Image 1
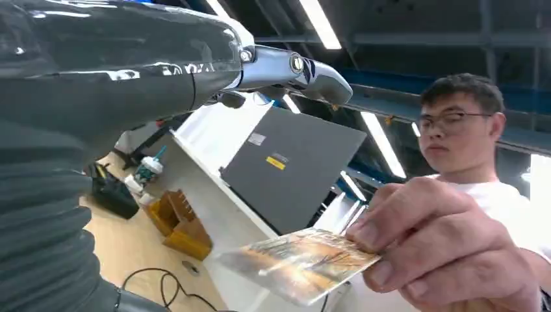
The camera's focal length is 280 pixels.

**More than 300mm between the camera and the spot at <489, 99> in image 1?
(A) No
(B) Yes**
B

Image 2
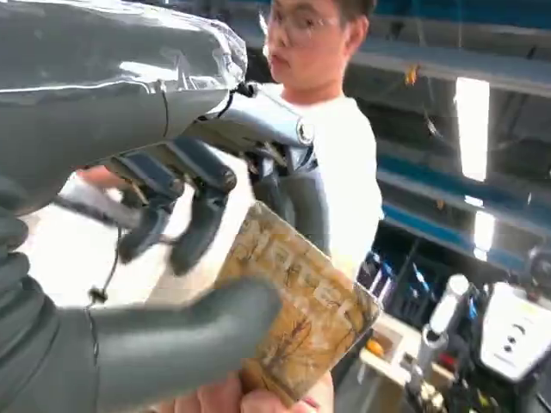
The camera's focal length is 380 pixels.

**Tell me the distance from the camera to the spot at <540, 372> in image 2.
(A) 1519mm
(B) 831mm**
A

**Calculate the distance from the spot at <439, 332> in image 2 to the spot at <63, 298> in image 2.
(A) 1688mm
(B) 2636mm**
A

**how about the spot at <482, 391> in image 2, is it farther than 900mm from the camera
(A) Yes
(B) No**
A

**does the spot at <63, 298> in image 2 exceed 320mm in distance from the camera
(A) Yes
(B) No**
A

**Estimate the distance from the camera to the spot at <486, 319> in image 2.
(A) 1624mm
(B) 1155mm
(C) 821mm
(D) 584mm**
A

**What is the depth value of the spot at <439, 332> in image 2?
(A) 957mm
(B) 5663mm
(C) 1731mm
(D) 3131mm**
C

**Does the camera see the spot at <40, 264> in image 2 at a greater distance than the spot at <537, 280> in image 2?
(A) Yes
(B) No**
B

